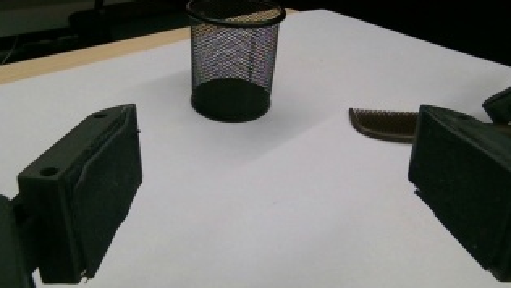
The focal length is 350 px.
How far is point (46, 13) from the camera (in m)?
1.500
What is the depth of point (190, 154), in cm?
29.6
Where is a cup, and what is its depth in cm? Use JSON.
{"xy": [243, 68], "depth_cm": 31.0}
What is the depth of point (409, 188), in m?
0.280
